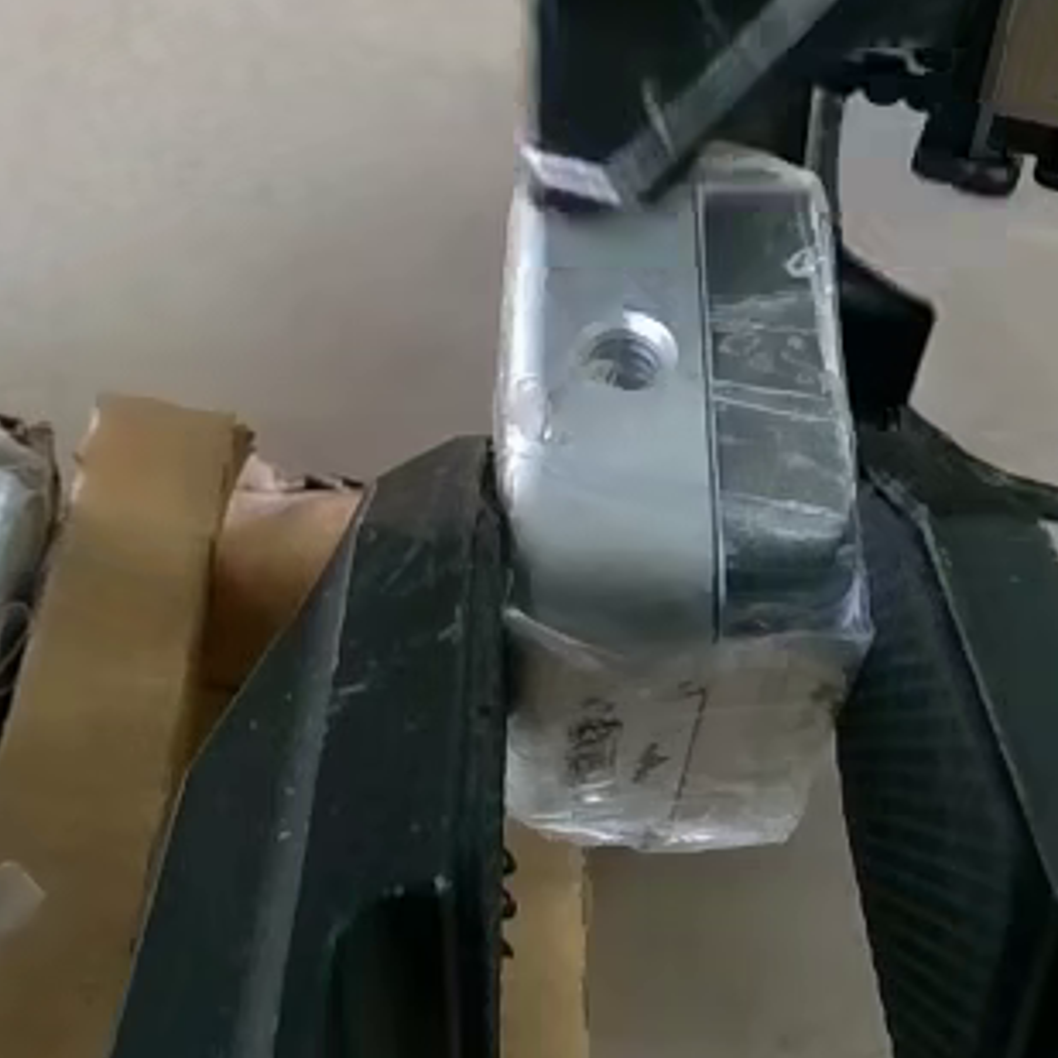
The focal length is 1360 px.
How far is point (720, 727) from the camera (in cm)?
8.6
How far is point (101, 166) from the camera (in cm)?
24.2
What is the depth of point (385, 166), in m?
0.262
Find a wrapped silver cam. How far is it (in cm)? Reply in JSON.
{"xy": [669, 481], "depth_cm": 8.1}
